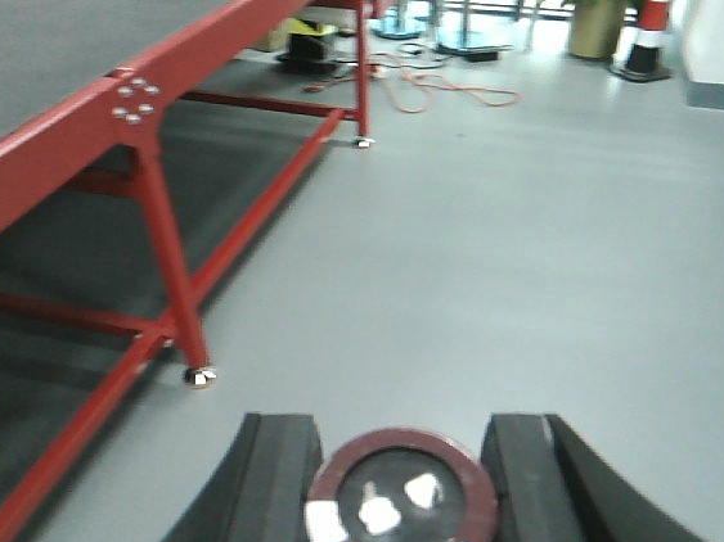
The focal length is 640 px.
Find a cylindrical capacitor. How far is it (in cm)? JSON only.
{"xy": [403, 507], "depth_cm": 10.6}
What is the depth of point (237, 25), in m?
1.443
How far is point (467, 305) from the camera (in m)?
1.773
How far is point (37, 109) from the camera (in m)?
0.974
